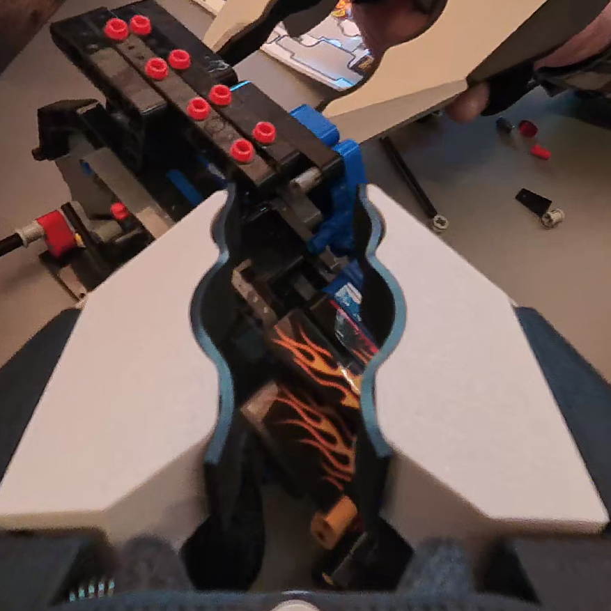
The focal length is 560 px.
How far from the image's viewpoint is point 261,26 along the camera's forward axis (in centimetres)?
15.6

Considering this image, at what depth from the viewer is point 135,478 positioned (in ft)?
0.23

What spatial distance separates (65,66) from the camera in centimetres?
24.9

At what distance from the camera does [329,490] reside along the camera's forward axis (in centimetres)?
14.2

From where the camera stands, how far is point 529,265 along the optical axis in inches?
10.39

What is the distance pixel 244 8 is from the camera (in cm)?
15.6

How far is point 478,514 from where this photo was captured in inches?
2.59

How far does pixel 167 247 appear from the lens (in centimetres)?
10.8

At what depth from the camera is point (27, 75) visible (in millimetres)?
241
